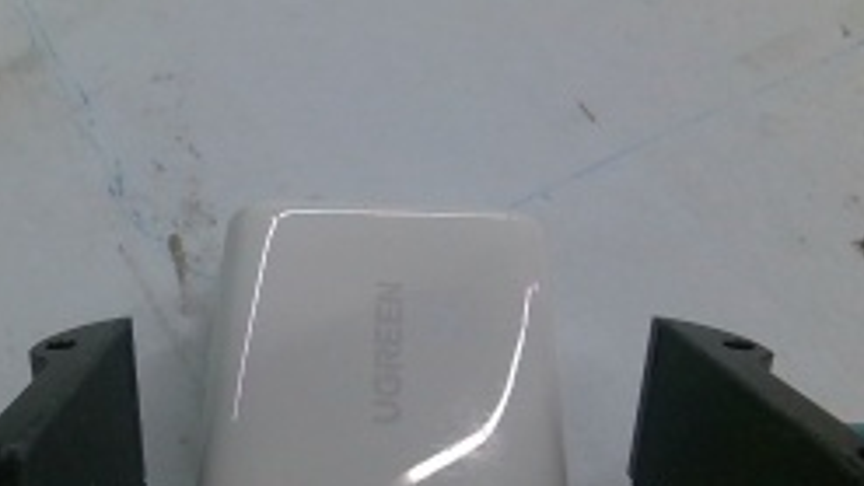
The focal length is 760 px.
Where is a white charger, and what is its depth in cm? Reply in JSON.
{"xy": [379, 410], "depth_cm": 9.4}
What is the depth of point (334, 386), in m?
0.10
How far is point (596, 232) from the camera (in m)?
0.14
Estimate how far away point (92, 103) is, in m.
0.15
